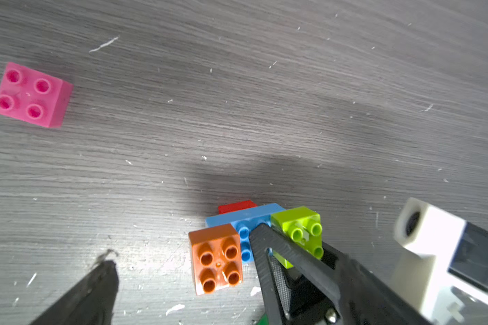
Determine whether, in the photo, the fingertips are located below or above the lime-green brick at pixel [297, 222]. The fingertips appear below the lime-green brick at pixel [297, 222] in the photo.
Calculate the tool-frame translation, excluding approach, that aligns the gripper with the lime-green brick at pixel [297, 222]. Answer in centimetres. In the gripper's own frame, pointing the fingers straight at the lime-green brick at pixel [297, 222] calls for a shift of 5.2 cm right and 3.4 cm down.
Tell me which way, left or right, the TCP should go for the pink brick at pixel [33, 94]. That's left.
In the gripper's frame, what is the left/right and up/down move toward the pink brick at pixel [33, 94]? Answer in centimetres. The alignment correction needed for the pink brick at pixel [33, 94] in the end effector's frame is 12.6 cm left and 4.6 cm up.
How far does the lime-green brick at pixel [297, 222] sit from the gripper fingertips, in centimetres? About 8.8 cm from the lime-green brick at pixel [297, 222].
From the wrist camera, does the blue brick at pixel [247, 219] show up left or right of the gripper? It's right for the blue brick at pixel [247, 219].
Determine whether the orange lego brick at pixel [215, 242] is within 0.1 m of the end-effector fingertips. yes
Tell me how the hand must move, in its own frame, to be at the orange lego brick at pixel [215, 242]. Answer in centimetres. Using the gripper's own axes, the move from the fingertips to the orange lego brick at pixel [215, 242] is 0.6 cm left, 3.7 cm down and 4.8 cm forward.
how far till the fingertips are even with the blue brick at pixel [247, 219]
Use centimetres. About 7.0 cm, forward only.
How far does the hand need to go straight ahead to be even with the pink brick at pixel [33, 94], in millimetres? That'd be 87 mm.
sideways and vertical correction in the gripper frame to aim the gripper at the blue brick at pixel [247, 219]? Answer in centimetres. The sideways and vertical offset from the gripper's axis to the blue brick at pixel [247, 219] is 1.7 cm right and 3.9 cm down.
